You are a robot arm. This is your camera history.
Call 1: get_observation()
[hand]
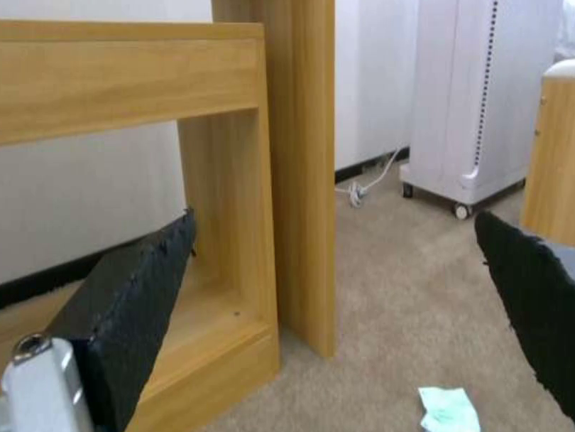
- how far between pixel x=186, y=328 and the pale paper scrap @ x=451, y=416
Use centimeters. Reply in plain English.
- They're about 50.6 centimetres apart.
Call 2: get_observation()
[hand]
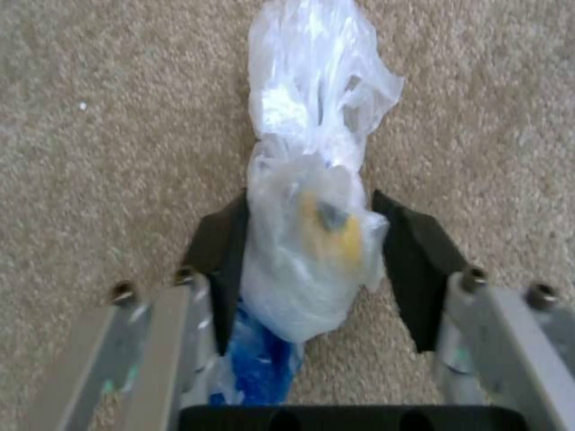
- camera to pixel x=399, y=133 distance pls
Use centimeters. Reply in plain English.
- About 19.7 centimetres.
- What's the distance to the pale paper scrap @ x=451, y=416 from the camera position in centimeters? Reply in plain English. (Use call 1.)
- Around 57.7 centimetres.
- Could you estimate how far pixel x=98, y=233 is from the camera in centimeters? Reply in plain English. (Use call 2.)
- Roughly 19.9 centimetres from the viewpoint.
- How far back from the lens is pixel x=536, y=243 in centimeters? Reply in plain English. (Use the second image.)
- 17.9 centimetres or so.
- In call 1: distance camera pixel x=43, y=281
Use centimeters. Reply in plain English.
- I'd estimate 100.3 centimetres.
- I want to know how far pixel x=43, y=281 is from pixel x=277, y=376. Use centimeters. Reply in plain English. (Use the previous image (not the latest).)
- Approximately 73.3 centimetres.
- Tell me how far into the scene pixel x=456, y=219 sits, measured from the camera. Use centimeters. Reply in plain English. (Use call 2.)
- Maybe 18.5 centimetres.
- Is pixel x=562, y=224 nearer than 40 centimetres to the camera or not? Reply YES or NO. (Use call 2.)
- YES.
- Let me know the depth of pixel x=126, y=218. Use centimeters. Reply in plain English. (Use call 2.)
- 20.0 centimetres, roughly.
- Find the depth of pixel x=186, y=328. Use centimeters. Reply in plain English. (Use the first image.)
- Depth: 68.5 centimetres.
